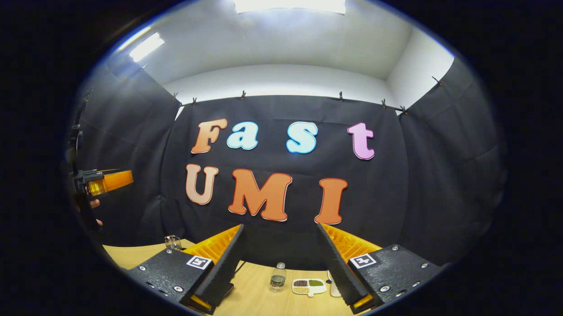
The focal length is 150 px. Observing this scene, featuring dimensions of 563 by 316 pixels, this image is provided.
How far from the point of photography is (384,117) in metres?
0.884

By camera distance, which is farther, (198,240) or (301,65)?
(301,65)

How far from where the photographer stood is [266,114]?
38.31 inches

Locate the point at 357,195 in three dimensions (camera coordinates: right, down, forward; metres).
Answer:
(0.442, 0.240, 0.731)

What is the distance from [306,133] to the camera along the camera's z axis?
2.913 feet

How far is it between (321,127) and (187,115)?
1123 mm

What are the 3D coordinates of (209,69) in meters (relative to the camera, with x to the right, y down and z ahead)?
(-1.342, -1.924, 1.993)

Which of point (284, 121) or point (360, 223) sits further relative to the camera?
point (284, 121)

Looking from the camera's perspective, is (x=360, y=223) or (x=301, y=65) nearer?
(x=360, y=223)

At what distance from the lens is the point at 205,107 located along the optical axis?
1082 mm

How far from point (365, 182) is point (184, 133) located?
137.5 centimetres

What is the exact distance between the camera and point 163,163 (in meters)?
0.826

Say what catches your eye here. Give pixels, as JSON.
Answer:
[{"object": "tabletop", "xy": [261, 298]}]

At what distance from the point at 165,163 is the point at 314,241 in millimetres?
1184

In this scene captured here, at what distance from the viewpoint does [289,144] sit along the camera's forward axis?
2.872 ft

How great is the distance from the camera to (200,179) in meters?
0.832

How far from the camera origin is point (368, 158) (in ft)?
2.602

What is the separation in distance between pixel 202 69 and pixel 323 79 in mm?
2209
